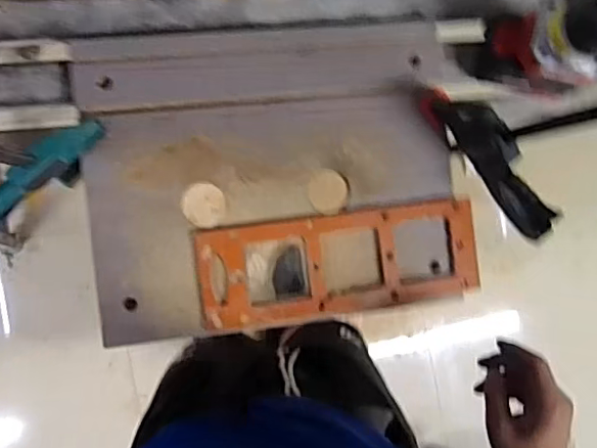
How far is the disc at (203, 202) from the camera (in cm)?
64.9
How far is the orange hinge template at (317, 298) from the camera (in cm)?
66.1
